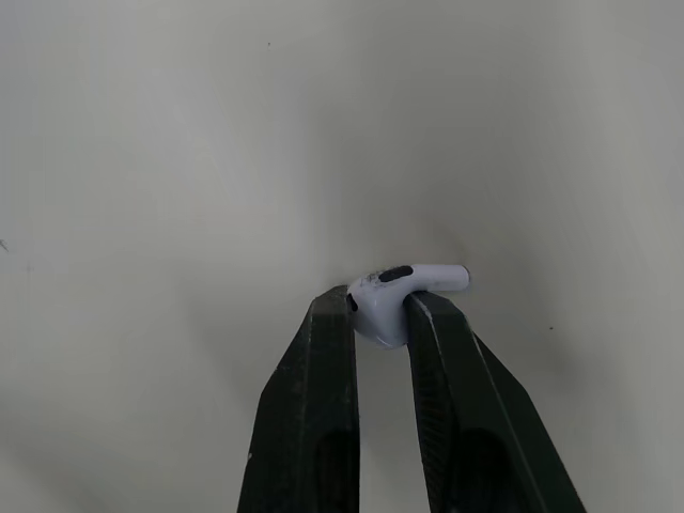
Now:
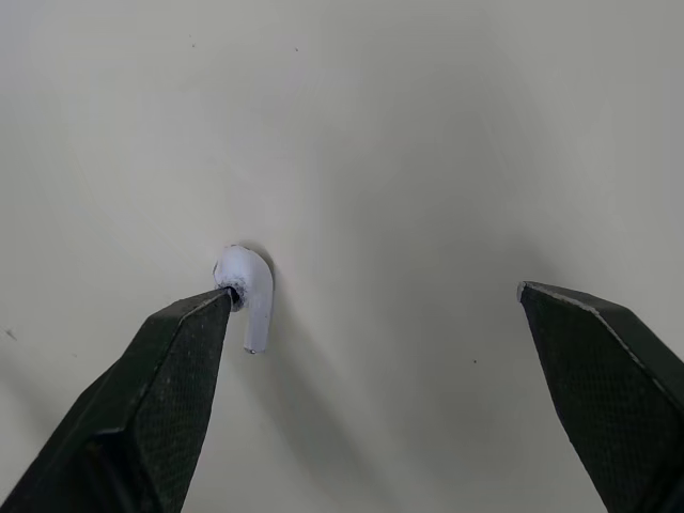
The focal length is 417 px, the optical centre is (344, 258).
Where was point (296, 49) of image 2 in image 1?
out of view
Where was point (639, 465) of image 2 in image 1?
on the gripper
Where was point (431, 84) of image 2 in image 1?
out of view
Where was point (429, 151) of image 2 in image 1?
[534, 80]
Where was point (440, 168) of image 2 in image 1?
[544, 103]
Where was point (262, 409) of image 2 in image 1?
hidden
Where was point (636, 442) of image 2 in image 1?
on the gripper
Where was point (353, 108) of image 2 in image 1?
[450, 16]
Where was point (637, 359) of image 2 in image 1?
on the gripper
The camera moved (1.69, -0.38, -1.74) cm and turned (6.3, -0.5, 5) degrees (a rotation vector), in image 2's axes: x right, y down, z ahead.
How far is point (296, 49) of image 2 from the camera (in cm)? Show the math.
Match in image 1: out of view, so can't triangulate
Estimated depth ≈ 10.7 cm
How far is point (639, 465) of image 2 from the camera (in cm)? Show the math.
Match in image 1: it moves with the camera, so can't triangulate
Estimated depth ≈ 6.2 cm
